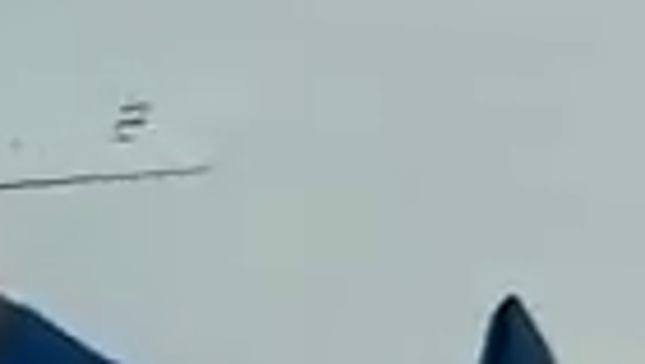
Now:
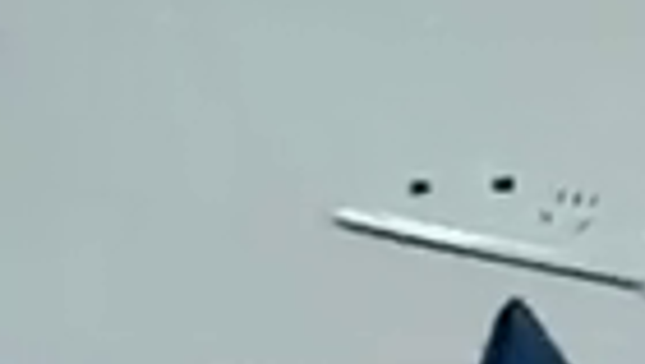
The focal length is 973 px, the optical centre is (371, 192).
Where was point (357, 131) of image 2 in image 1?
out of view
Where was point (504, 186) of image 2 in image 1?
out of view
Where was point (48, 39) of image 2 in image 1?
out of view
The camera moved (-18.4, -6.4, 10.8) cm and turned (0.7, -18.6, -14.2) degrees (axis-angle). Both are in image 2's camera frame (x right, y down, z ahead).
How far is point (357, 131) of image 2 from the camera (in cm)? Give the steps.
Match in image 1: out of view, so can't triangulate
Depth ~ 43.5 cm
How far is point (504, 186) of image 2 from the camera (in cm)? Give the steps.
Match in image 1: out of view, so can't triangulate
Depth ~ 38.2 cm
